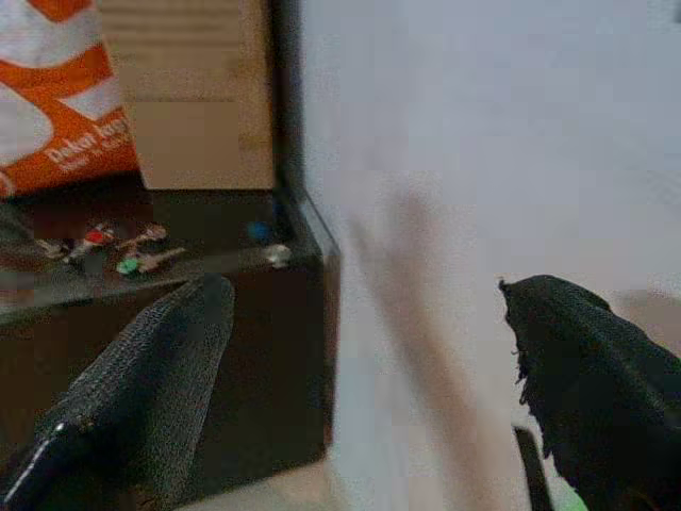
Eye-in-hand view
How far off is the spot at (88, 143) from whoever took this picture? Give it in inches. 23.1 inches
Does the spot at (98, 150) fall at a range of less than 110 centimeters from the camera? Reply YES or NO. YES
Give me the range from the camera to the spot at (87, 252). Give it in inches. 19.6 inches
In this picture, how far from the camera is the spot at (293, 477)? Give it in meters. 0.836 meters
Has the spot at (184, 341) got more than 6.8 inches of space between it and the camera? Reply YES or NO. NO
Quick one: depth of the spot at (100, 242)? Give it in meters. 0.516 meters
